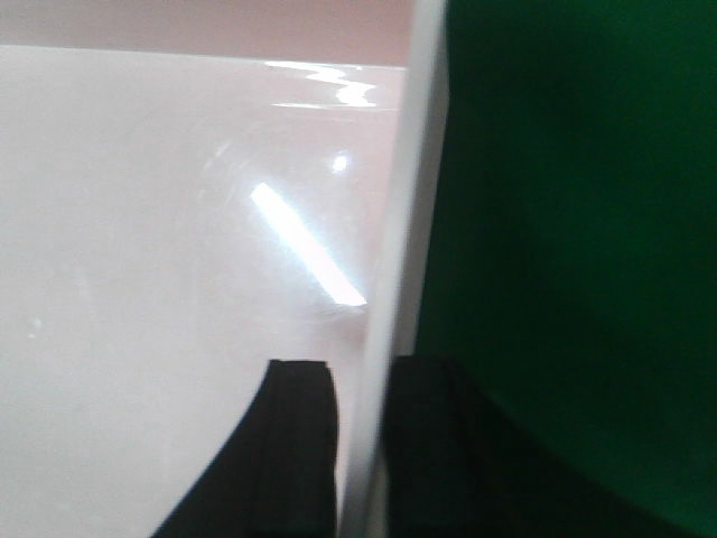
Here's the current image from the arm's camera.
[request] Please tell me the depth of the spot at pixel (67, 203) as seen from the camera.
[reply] 0.222 m from the camera.
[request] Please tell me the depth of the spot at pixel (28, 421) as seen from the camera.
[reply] 0.214 m from the camera.
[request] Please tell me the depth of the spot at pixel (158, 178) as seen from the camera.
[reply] 0.218 m from the camera.
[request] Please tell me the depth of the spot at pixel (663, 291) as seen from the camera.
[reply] 0.182 m from the camera.
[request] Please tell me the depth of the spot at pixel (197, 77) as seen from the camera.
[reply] 0.218 m from the camera.
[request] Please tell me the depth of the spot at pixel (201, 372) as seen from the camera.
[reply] 0.209 m from the camera.
